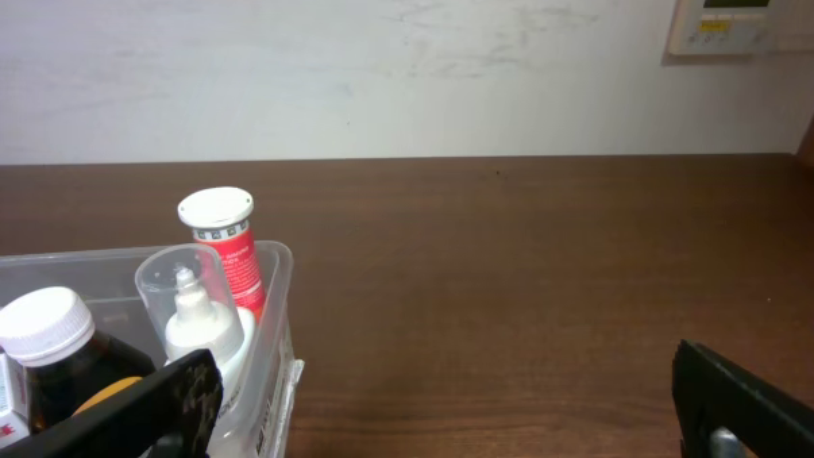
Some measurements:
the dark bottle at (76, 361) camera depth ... 19.7 centimeters.
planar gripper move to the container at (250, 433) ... Left 7.4 centimeters, then down 8.6 centimeters.
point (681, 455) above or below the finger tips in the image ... Below.
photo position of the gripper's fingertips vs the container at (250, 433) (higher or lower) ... Higher.
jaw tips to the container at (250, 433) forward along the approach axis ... 5.4 centimeters.
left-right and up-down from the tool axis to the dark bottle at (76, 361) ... Left 16.0 centimeters, then down 7.2 centimeters.
